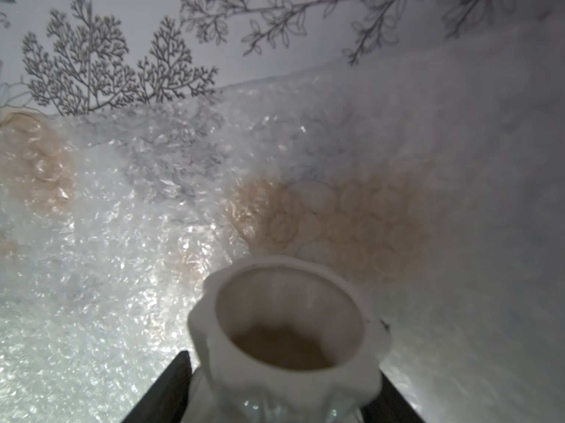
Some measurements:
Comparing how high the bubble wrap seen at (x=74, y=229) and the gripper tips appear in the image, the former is higher.
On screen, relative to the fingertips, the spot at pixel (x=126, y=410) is lower.
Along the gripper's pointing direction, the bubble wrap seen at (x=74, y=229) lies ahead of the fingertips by 4 cm.
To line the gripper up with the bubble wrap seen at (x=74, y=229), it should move 9 cm to the left and 3 cm up.
